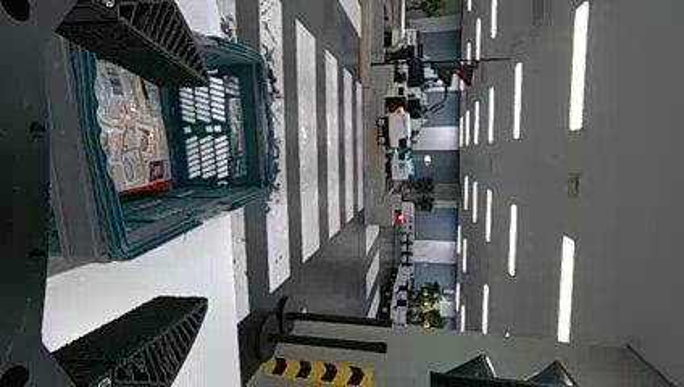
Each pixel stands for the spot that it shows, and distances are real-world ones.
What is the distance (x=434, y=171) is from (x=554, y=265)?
9610mm

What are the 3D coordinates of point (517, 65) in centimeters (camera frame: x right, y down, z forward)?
(297.1, -215.6, 590.6)

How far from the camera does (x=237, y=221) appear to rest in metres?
2.191

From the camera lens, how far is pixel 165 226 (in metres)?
0.330

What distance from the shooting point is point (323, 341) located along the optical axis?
2.450 meters

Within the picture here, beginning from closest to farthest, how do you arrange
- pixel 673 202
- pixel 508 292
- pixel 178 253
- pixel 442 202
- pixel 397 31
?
pixel 178 253
pixel 673 202
pixel 508 292
pixel 397 31
pixel 442 202

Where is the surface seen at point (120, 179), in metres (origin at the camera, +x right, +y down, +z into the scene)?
(-0.255, -0.014, 0.399)

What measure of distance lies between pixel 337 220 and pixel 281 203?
1914mm

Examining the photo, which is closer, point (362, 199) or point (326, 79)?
point (326, 79)

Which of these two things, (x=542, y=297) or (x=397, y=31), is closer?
(x=542, y=297)

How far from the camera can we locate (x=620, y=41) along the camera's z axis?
2.866m

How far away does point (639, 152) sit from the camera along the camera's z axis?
258.7cm

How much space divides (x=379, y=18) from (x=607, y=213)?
6325 mm

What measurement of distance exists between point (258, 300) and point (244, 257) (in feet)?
1.356

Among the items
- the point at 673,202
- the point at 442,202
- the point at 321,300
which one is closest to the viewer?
the point at 673,202

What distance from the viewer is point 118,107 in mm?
398

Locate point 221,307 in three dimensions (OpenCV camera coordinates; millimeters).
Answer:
(-234, 225, 679)

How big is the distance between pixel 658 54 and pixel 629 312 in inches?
74.79

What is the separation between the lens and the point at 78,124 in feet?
0.794

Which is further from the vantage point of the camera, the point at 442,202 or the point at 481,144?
the point at 442,202

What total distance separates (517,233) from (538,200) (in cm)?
123.8

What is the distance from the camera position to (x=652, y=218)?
7.955ft

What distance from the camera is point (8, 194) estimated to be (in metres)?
0.112
